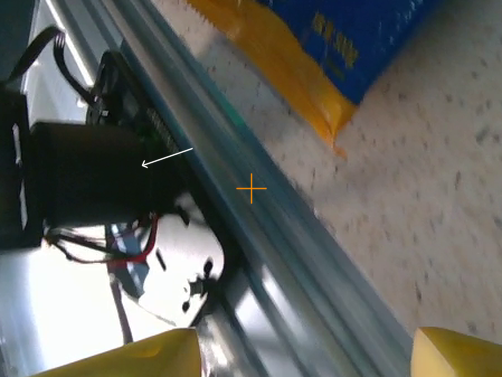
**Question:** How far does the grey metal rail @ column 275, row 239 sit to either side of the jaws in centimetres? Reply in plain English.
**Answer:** For the grey metal rail @ column 275, row 239: 1.3 centimeters to the left.

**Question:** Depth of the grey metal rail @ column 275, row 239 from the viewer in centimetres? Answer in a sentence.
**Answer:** The grey metal rail @ column 275, row 239 sits about 20.9 centimeters away.

